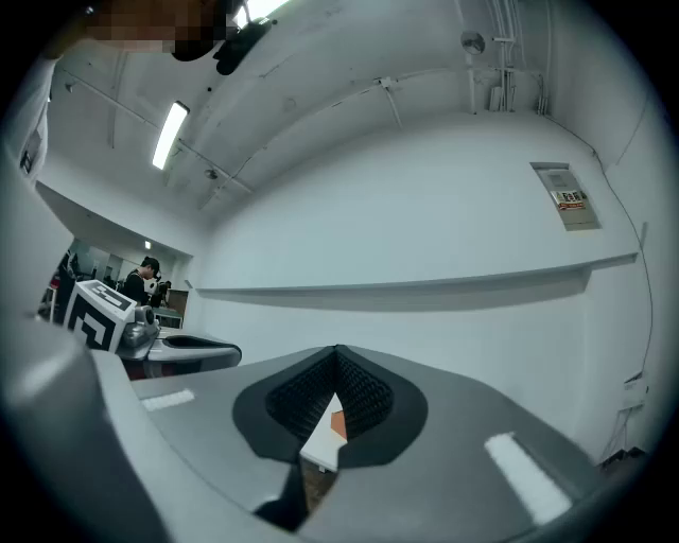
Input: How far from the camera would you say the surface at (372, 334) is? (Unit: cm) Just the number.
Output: 94.8
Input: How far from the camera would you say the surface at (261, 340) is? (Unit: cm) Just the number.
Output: 139.7
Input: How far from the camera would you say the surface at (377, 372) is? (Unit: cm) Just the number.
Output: 7.1
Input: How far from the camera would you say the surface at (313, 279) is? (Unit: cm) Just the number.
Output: 108.8
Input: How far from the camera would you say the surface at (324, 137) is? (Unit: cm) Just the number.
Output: 139.7
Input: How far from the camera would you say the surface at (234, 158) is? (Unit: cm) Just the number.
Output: 167.9
